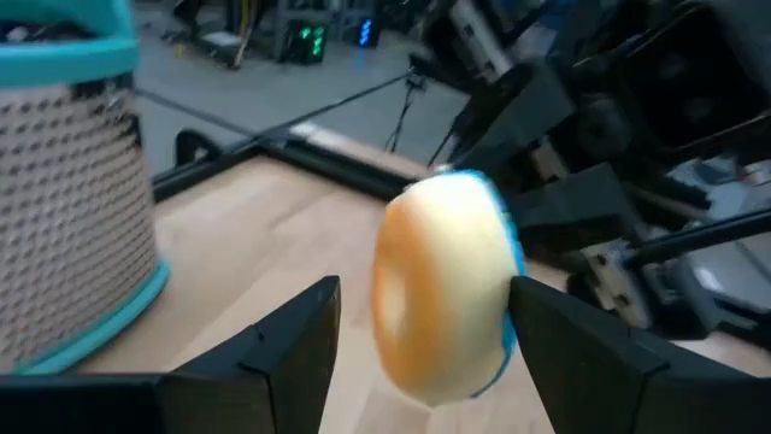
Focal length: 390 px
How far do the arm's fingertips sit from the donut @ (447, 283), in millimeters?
8 mm
